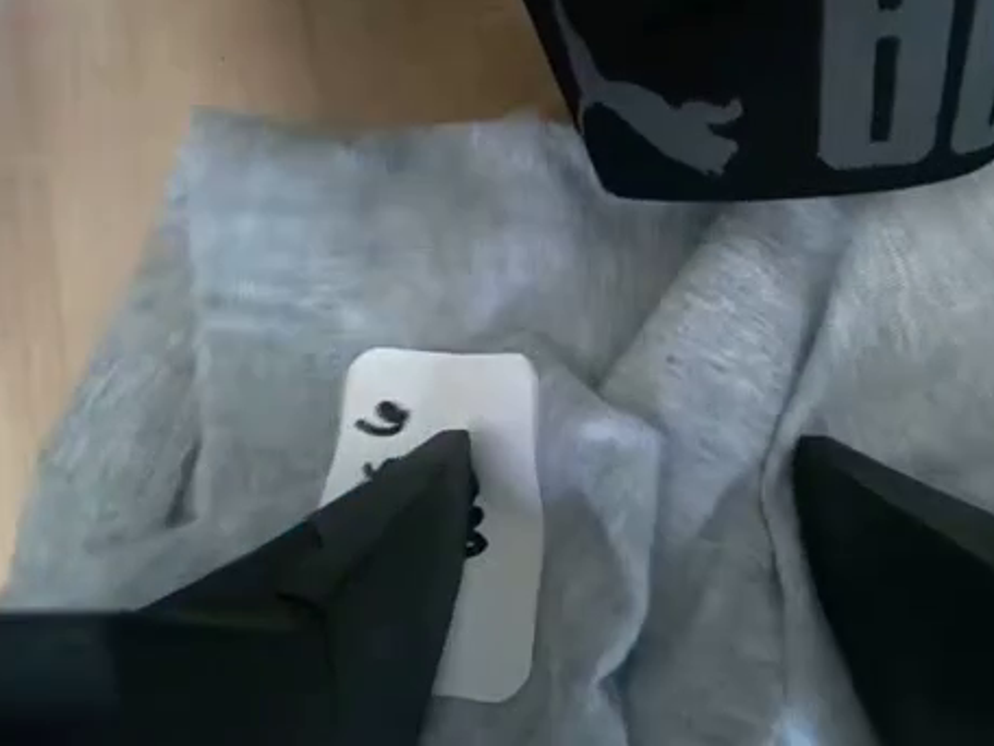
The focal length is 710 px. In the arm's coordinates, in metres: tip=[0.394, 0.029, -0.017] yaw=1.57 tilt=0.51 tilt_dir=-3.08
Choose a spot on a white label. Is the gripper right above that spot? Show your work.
White label: pixel (506, 518)
Where the gripper would land: (641, 476)
Offset right in the image ≈ -0.020 m
Offset up in the image ≈ -0.006 m
Image right, in the arm's axes = (cos(yaw), sin(yaw)) = (cos(1.57), sin(1.57)) = (0.001, 1.000)
Image up, in the arm's axes = (-sin(yaw), cos(yaw)) = (-1.000, 0.001)
Move = offset right × image right + offset up × image up = -0.020 × (0.001, 1.000) + (-0.006) × (-1.000, 0.001) = (0.006, -0.020) m
New position = tip + move = (0.394, 0.029) + (0.006, -0.020) = (0.400, 0.009) m
Distance to move = √(0.006² + (-0.020)²) = 0.021 m
Lined up (within 0.02 m)? 0.021 ≥ 0.02, so no
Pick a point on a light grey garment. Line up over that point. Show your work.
Light grey garment: pixel (792, 354)
Where the gripper would land: (641, 476)
Offset right in the image ≈ 0.022 m
Offset up in the image ≈ 0.018 m
Image right, in the arm's axes = (cos(yaw), sin(yaw)) = (cos(1.57), sin(1.57)) = (0.001, 1.000)
Image up, in the arm's axes = (-sin(yaw), cos(yaw)) = (-1.000, 0.001)
Move = offset right × image right + offset up × image up = 0.022 × (0.001, 1.000) + 0.018 × (-1.000, 0.001) = (-0.018, 0.022) m
New position = tip + move = (0.394, 0.029) + (-0.018, 0.022) = (0.376, 0.051) m
Distance to move = √((-0.018)² + 0.022²) = 0.028 m
Lined up before moving (within 0.02 m)? 0.028 ≥ 0.02, so no
